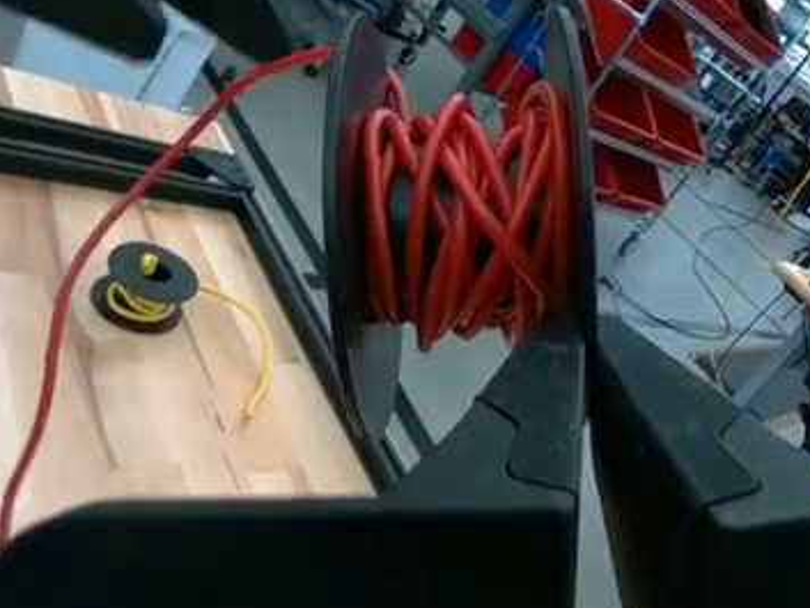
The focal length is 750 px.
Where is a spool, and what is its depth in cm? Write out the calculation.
Position in the image: (148, 287)
Edge pixels: (124, 327), (165, 250)
Apparent span = √((165 − 124)² + (327 − 250)²) = 87 px
Physical span ≈ 6.4 cm
Distance = focal length × physical span ÷ apparent span = 750 × 6.4 ÷ 87 = 55.2 cm
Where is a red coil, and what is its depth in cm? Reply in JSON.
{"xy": [494, 186], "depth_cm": 11.4}
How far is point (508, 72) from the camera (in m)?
3.538
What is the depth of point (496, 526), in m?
0.035
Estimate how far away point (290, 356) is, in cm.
62.5
